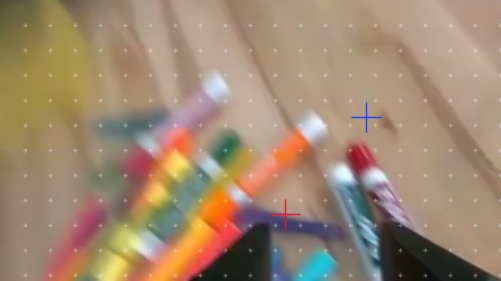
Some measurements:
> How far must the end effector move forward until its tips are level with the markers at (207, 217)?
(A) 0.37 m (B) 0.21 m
(B)
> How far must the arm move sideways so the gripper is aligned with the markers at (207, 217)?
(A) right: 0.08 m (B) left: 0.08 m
(B)
